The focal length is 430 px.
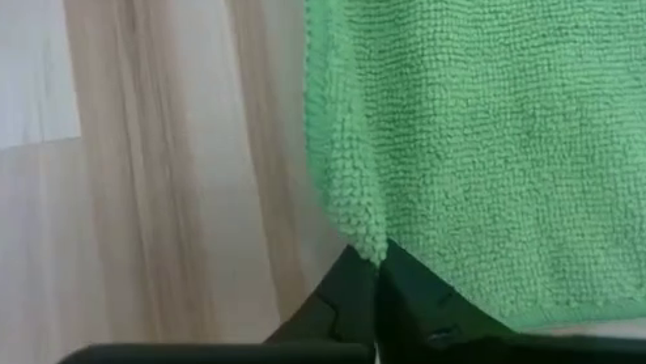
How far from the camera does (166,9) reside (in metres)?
0.114

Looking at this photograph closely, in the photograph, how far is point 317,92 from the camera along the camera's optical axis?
0.109m

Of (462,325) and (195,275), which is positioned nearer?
(462,325)

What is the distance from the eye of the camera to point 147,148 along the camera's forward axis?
0.111 m

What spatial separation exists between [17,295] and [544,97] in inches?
5.76

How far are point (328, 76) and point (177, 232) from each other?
56mm

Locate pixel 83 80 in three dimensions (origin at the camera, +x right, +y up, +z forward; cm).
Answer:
(-6.3, 2.7, 11.2)

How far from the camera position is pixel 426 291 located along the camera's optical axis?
75mm

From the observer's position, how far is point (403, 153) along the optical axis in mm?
111

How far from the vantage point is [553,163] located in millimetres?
112

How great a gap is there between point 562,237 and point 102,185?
4.76 inches

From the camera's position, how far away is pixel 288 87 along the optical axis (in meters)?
0.114

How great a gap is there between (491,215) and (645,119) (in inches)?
2.01

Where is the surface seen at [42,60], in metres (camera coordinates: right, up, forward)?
(-0.074, 0.032, 0.111)

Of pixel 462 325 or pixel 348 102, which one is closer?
pixel 462 325

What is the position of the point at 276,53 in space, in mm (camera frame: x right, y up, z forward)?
(-13, 35, 115)

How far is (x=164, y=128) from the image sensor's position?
0.367ft

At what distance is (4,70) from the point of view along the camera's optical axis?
0.362 feet

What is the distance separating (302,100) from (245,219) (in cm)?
3.5

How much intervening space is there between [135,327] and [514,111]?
0.374 feet

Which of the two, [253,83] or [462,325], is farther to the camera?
[253,83]
